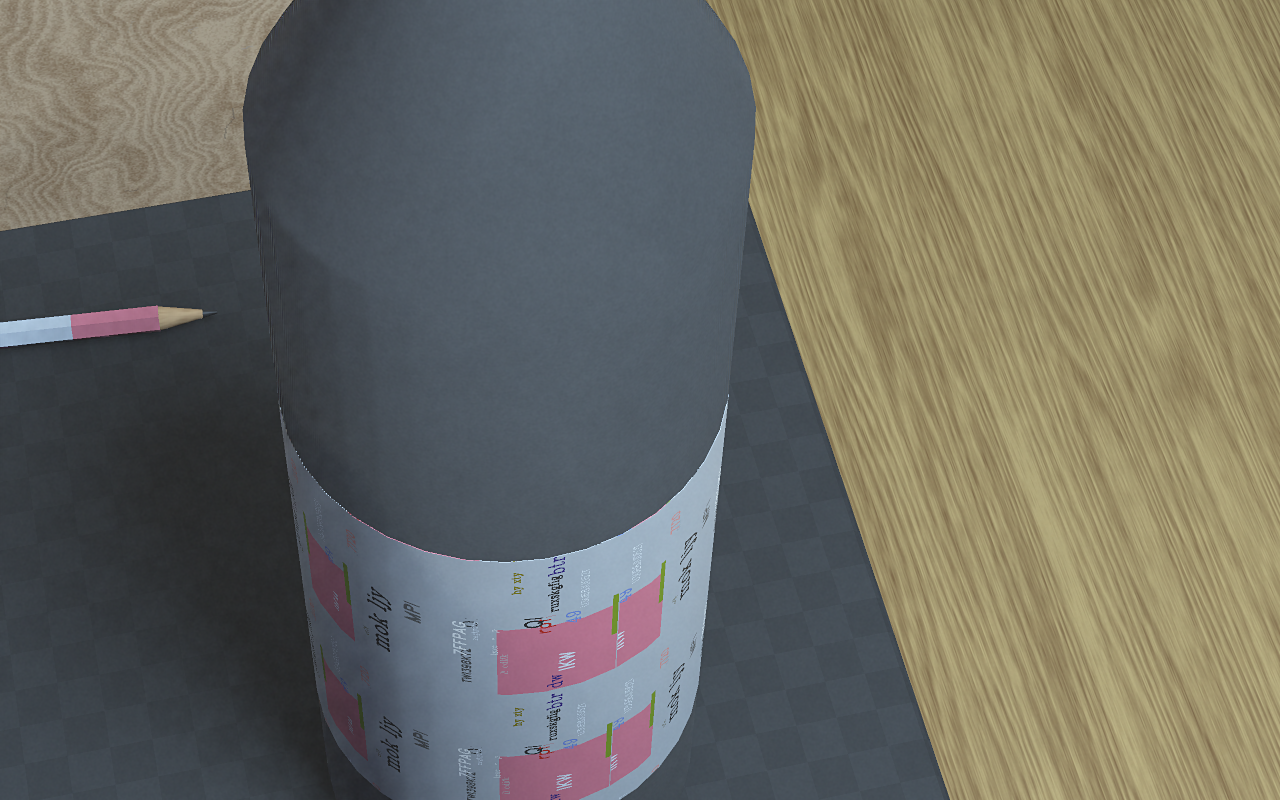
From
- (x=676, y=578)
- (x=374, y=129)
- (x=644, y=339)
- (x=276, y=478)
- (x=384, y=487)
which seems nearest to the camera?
(x=374, y=129)

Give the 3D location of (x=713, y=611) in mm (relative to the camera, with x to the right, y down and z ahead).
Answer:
(18, 53, 683)

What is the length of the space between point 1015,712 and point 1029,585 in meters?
0.080

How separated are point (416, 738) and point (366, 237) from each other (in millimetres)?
163

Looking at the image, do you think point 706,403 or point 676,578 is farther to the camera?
point 676,578

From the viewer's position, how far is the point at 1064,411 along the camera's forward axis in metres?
1.570

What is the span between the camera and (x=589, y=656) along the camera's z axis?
545 millimetres

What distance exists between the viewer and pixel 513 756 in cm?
57.3

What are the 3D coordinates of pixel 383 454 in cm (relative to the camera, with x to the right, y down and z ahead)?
(-4.6, 1.0, 48.7)

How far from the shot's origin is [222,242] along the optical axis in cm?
74.3

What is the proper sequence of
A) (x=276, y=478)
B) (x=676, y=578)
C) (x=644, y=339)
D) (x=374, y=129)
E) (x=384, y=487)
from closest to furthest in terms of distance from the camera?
(x=374, y=129), (x=644, y=339), (x=384, y=487), (x=676, y=578), (x=276, y=478)

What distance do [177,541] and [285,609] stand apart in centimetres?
3.4

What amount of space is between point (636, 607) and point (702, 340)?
78 mm

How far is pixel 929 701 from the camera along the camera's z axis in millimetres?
1460

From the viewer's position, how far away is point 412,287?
17.48 inches

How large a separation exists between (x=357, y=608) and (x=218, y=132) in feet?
2.274

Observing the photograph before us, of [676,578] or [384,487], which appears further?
[676,578]

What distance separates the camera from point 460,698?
553 millimetres

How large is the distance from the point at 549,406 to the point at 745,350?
265 mm

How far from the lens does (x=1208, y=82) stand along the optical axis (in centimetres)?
171.6

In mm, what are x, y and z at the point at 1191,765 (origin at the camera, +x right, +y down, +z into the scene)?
(291, 193, 1443)

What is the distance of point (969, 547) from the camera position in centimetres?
151.5

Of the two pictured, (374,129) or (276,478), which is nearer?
(374,129)
